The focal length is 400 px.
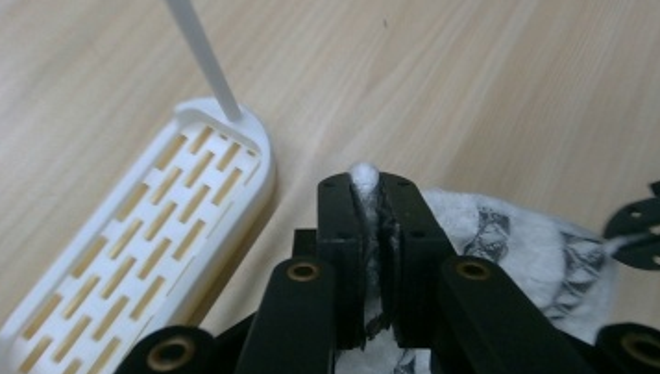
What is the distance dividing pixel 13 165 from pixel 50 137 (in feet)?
0.077

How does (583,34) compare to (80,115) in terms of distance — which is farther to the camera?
(583,34)

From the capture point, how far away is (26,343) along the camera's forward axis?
17.9 centimetres

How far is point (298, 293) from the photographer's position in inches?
2.62

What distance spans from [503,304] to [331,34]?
0.716ft

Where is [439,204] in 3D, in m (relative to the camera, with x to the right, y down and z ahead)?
(0.039, 0.006, 0.144)

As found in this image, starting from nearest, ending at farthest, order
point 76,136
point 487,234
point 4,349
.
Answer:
1. point 487,234
2. point 4,349
3. point 76,136

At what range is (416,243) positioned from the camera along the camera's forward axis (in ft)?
0.255

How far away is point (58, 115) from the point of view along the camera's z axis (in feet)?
0.746

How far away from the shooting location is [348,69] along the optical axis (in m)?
0.239

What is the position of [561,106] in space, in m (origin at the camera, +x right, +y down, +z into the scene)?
(0.135, -0.047, 0.232)

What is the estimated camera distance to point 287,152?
222 millimetres

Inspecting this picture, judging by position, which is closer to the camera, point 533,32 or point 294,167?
point 294,167

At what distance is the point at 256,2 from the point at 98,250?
17.3 cm

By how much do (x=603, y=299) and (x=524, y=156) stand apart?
0.102 meters

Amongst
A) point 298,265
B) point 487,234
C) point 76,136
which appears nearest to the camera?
point 298,265

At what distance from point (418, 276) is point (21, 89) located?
10.32 inches

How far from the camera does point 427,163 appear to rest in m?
0.221

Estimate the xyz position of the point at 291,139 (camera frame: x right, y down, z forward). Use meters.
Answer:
(-0.022, -0.026, 0.225)

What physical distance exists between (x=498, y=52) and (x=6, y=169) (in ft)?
0.953

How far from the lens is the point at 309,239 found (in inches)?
3.72

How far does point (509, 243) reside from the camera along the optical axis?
5.57 inches

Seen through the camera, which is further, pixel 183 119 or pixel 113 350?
pixel 183 119
